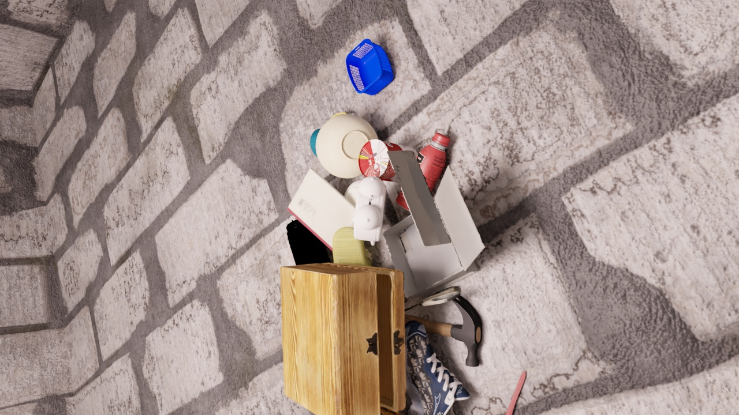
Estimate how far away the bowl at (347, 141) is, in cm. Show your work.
Edge pixels: (354, 114), (329, 173)
Real span ≈ 14.6 cm
Span in pixels = √((354 - 329)² + (173 - 114)²) = 64 px
Focal length ≈ 530 px
Distance = focal length × real span / span in pixels = 530 × 14.6 / 64 = 120.9 cm
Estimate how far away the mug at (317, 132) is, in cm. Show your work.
Edge pixels: (345, 112), (313, 154)
Real span ≈ 13.1 cm
Span in pixels = √((345 - 313)² + (154 - 112)²) = 53 px
Distance = focal length × real span / span in pixels = 530 × 13.1 / 53 = 131.0 cm
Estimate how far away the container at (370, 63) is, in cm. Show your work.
Edge pixels: (357, 45), (380, 91)
Real span ≈ 12.2 cm
Span in pixels = √((380 - 357)² + (91 - 45)²) = 51 px
Distance = focal length × real span / span in pixels = 530 × 12.2 / 51 = 126.8 cm
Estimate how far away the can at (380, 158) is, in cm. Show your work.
Edge pixels: (369, 140), (414, 151)
Real span ≈ 10.1 cm
Span in pixels = √((414 - 369)² + (151 - 140)²) = 46 px
Distance = focal length × real span / span in pixels = 530 × 10.1 / 46 = 116.4 cm
